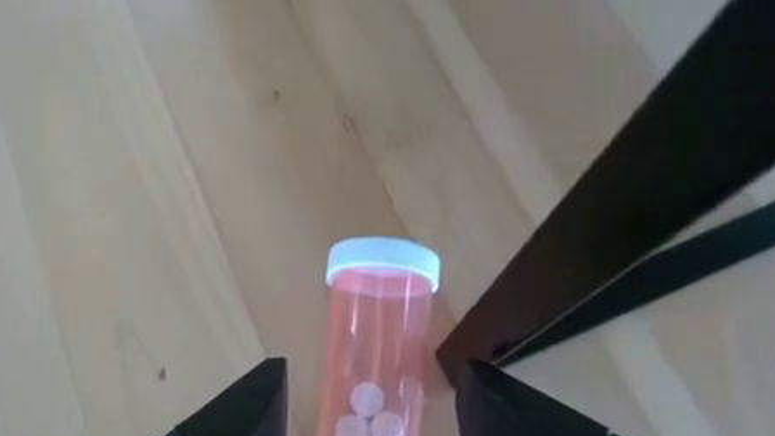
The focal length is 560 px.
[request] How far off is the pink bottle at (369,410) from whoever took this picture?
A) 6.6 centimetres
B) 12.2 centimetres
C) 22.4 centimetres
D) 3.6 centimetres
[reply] B) 12.2 centimetres
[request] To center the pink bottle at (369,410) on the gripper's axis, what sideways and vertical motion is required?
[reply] left by 0.1 centimetres / down by 1.1 centimetres
